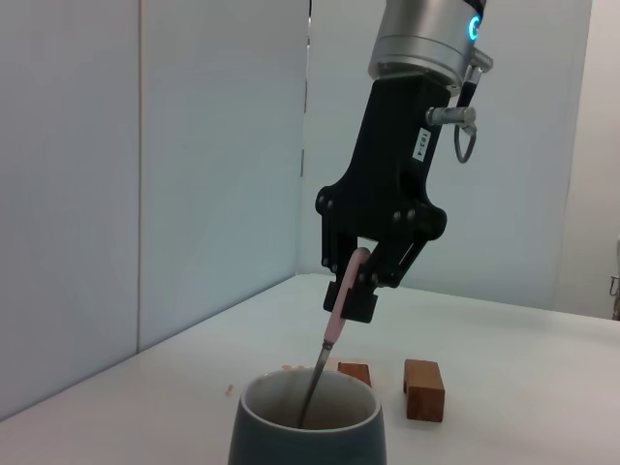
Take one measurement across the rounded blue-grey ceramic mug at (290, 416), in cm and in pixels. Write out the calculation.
Real size ≈ 7.9 cm
Endpoints: (235, 416), (383, 416)
Size in pixels = 383 - 235 = 148 px
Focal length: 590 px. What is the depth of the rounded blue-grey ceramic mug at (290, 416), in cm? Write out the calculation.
Depth = focal length × real size / size in pixels = 590 × 7.9 / 148 = 31.5 cm
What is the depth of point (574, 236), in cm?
239.4
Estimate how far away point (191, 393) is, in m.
0.534
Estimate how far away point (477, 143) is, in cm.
89.5
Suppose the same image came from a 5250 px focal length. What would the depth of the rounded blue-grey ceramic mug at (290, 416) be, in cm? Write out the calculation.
Depth = focal length × real size / size in pixels = 5250 × 7.9 / 148 = 280.2 cm
